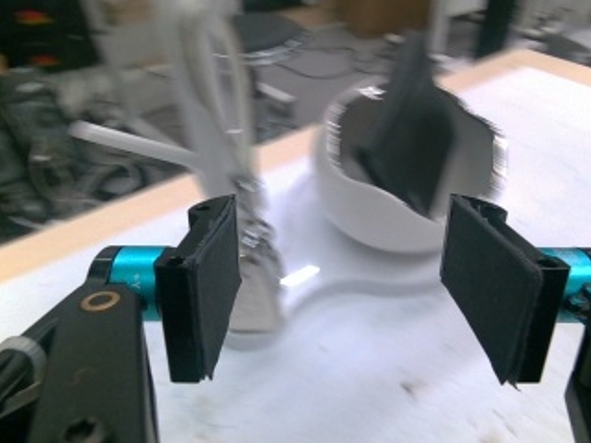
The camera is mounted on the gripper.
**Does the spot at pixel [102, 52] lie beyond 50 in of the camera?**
Yes

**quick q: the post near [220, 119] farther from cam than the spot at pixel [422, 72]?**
No

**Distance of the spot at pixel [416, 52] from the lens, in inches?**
The spot at pixel [416, 52] sits about 9.5 in away.

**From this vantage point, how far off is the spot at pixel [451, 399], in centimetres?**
Approximately 23.4 cm.

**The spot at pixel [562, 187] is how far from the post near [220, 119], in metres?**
About 0.350 m.

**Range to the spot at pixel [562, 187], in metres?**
It's about 0.375 m away.

